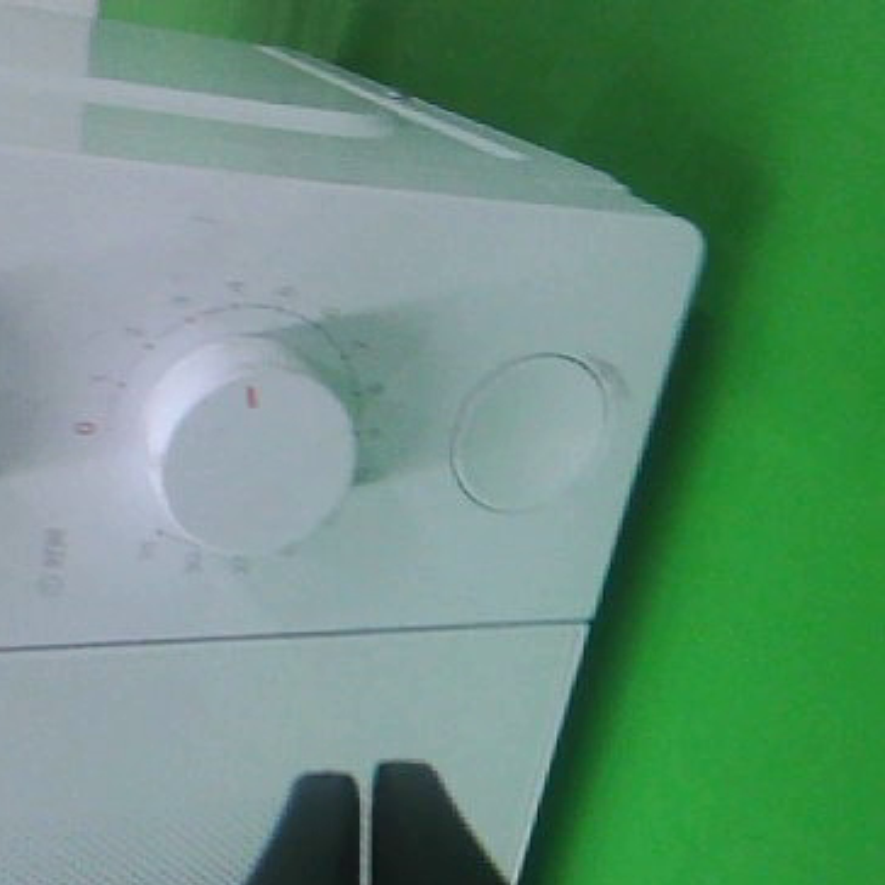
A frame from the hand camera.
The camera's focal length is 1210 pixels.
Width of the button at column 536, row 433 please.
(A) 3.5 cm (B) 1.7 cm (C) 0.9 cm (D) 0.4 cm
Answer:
A
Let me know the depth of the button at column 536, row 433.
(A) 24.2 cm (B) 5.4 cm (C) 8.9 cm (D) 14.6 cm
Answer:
A
